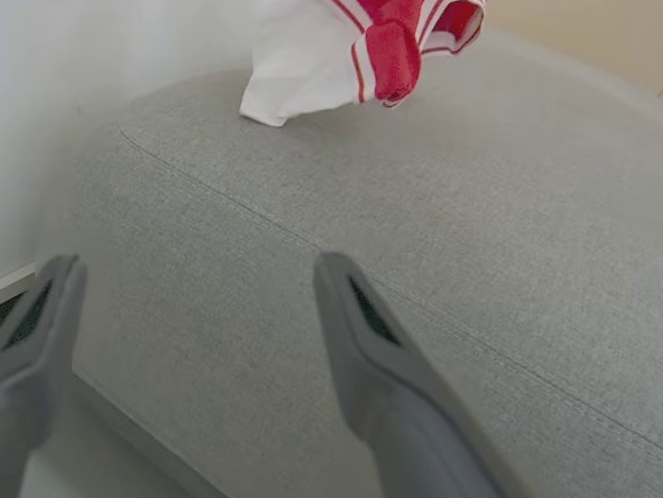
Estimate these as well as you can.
Query: What's the distance from my viewpoint to point (614, 411)? Report lengths in inches.
Result: 14.3 inches
Query: What's the distance from my viewpoint to point (288, 105)? Report lengths in inches.
Result: 17.7 inches
Query: What's the distance from my viewpoint to the grey sofa @ (429, 249)? Report lengths in inches.
Result: 15.8 inches
Query: What's the distance from my viewpoint to point (467, 156)? Report lengths in inches.
Result: 19.8 inches
